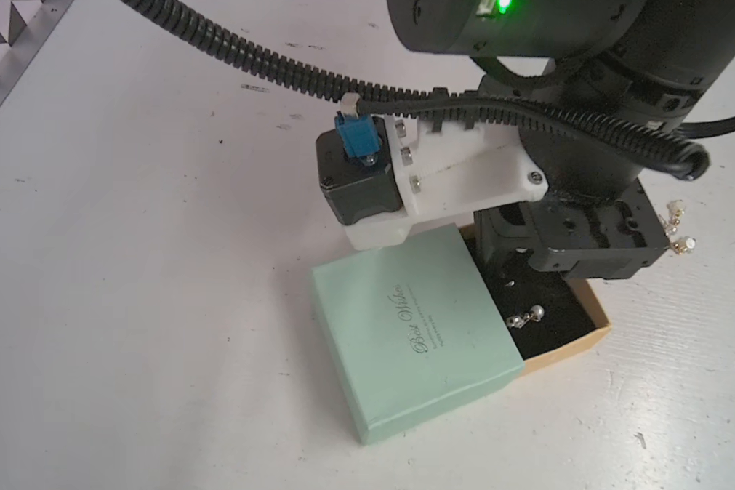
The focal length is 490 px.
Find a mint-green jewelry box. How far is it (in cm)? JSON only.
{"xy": [411, 321], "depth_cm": 26.8}
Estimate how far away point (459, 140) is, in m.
0.21
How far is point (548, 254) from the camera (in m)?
0.21
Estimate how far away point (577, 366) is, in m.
0.29
